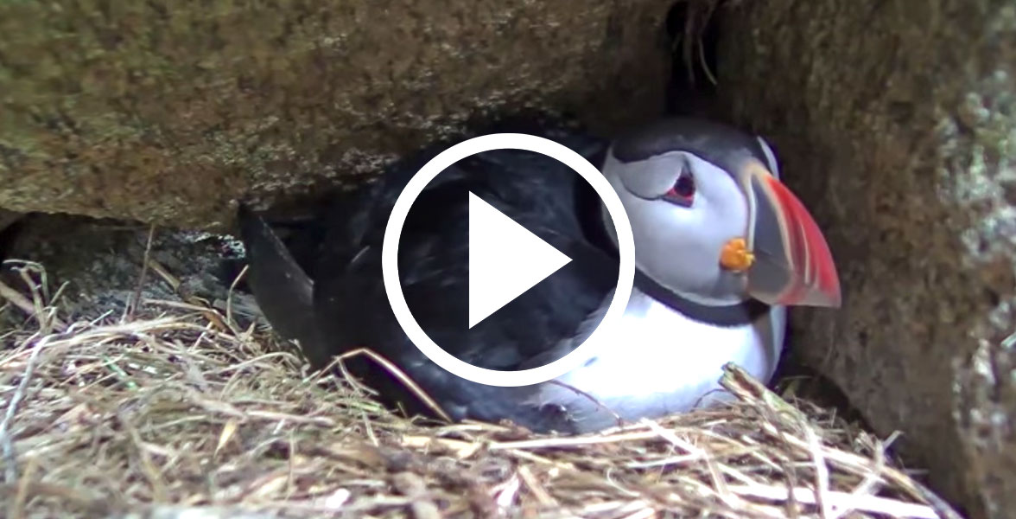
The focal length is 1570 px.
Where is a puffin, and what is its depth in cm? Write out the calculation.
Pixel: (660, 328)
Opposite edges: (254, 295), (831, 254)
Size in pixels = sqrt((831 - 254)^2 + (295 - 254)^2) = 578 px
True size ≈ 22.0 cm
Distance from the camera = focal length * true size / size in pixels = 1570 * 22.0 / 578 = 59.8 cm
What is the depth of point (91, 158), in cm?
60.3
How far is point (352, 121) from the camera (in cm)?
63.1
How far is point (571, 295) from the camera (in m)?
0.589
